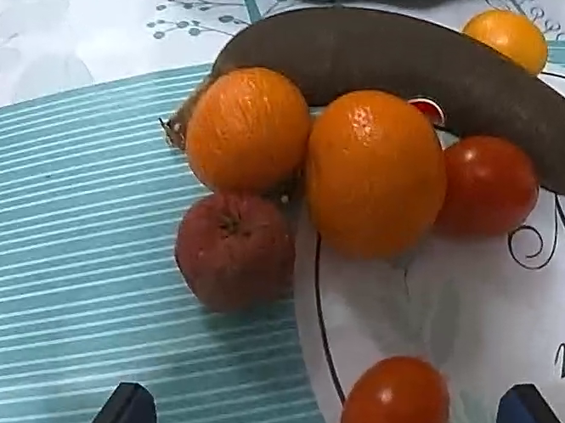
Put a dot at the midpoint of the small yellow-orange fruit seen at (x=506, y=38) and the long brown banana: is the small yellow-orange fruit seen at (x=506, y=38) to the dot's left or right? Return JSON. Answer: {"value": "right"}
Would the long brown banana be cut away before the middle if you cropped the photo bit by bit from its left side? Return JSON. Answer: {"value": "no"}
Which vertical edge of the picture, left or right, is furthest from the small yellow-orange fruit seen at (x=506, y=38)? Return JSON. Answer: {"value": "left"}
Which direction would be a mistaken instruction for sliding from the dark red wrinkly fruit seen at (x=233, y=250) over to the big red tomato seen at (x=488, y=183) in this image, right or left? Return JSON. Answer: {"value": "left"}
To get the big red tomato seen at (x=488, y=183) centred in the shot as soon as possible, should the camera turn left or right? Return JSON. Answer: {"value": "right"}
